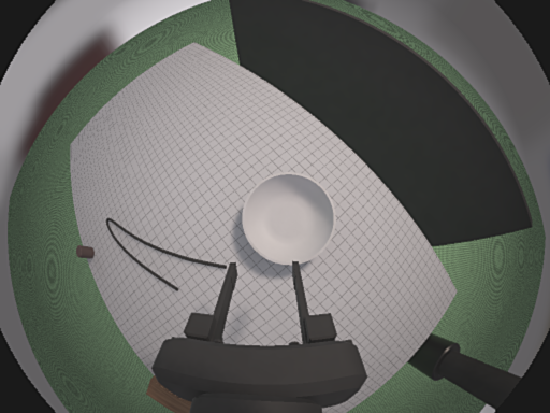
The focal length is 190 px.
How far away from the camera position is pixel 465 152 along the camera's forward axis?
0.664 feet

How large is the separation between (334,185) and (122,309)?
16.31 inches

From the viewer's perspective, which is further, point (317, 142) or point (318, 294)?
point (317, 142)

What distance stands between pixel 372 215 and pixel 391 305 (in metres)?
0.15

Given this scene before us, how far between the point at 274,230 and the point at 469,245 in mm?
1605

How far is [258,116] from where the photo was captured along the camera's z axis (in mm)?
300

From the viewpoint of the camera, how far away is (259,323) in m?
0.22

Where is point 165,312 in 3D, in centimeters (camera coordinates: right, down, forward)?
(-16.5, 16.0, 21.8)

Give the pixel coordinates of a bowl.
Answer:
[289, 218]

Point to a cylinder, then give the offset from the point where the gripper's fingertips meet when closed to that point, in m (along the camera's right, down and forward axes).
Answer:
[85,252], offset (-0.344, 0.032, 0.059)

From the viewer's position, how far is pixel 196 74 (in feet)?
1.12

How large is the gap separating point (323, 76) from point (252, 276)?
46.7 cm

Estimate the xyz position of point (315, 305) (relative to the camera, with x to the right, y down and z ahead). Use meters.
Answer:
(0.054, 0.134, 0.224)

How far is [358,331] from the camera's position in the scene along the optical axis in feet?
0.69

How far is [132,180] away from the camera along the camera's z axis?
27.3cm

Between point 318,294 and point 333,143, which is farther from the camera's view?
point 333,143

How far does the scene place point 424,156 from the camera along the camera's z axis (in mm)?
300

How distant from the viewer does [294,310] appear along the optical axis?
223 millimetres

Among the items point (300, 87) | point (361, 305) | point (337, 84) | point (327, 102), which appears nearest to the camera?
point (361, 305)
